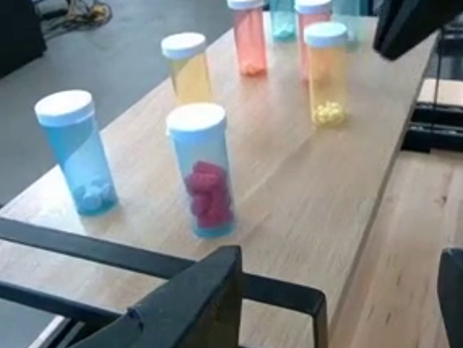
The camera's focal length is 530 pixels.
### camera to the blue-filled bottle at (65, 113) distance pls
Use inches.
9.6 in

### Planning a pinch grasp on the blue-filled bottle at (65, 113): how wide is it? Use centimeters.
2.3 cm

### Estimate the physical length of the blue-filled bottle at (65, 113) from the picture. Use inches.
2.5 in

